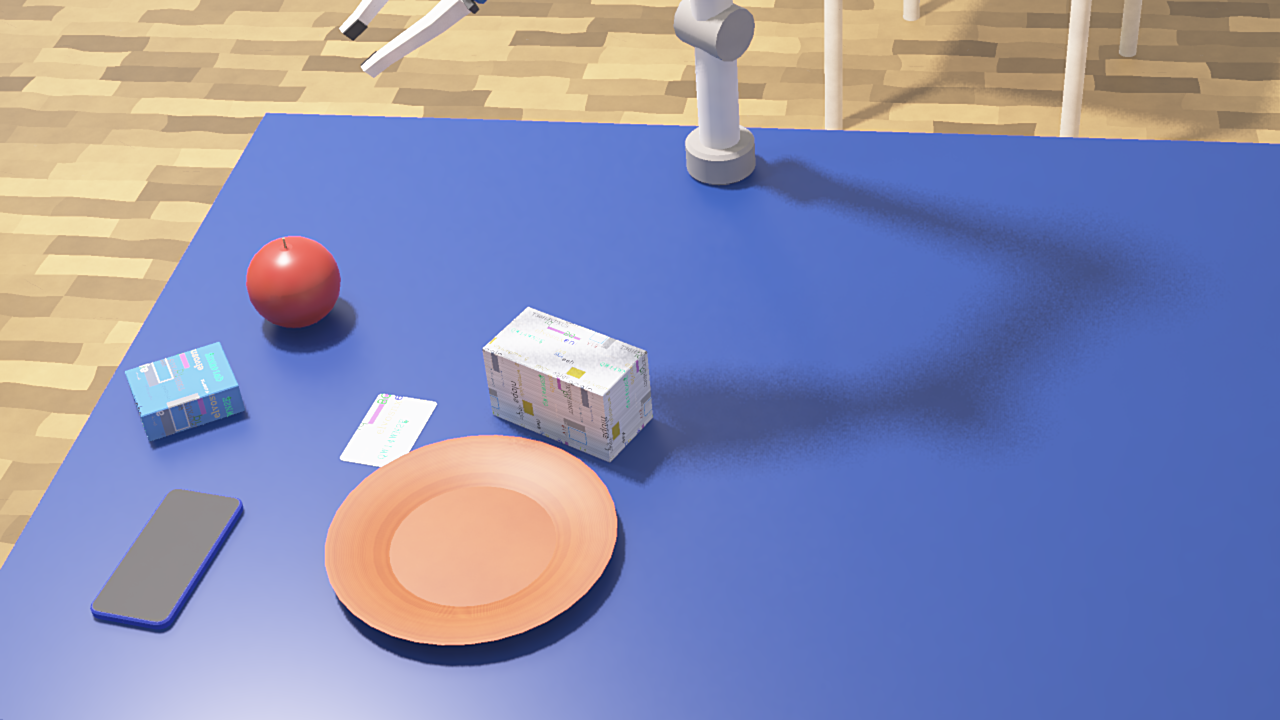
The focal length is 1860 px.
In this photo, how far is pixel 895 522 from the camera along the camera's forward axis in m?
1.448

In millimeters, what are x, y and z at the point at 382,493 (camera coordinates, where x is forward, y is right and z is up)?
(1495, -207, -107)

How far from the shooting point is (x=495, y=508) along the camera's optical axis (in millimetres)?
1485

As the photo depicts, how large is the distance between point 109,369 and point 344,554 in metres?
1.327

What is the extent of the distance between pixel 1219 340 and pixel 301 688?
2.685 ft

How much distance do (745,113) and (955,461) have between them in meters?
1.637

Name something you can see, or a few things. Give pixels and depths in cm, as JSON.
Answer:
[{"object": "card", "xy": [388, 430], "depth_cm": 157.1}, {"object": "plate", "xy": [470, 539], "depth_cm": 146.0}]

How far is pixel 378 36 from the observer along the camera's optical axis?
333.8 centimetres

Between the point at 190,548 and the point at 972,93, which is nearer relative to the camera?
the point at 190,548

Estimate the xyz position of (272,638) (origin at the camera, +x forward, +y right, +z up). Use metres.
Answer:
(1.399, -0.277, -0.210)

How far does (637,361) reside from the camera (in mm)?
1507

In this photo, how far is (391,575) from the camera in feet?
4.706

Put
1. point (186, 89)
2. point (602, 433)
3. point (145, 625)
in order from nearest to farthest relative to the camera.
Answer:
1. point (145, 625)
2. point (602, 433)
3. point (186, 89)

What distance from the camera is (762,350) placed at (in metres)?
1.620

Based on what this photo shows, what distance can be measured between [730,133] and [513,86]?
1.432m

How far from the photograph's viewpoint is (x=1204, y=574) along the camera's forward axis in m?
1.384

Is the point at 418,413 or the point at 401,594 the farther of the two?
the point at 418,413

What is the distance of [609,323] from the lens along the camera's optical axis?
166.4cm
